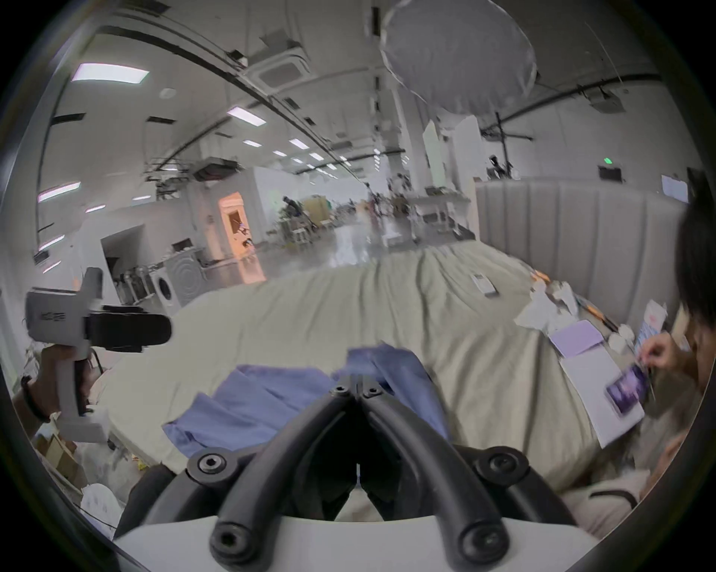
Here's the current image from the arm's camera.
**Please compare the point at 321,246 and the point at 258,400 and say which is nearer to the camera.**
the point at 258,400

**Please compare the point at 420,204 and the point at 394,386 and say which is nearer to the camera.**
the point at 394,386

**Please compare the point at 271,275 and the point at 244,226 and say which is nearer to the camera.**
the point at 271,275

**The point at 183,241 is how far from the camera?**
5.67 meters

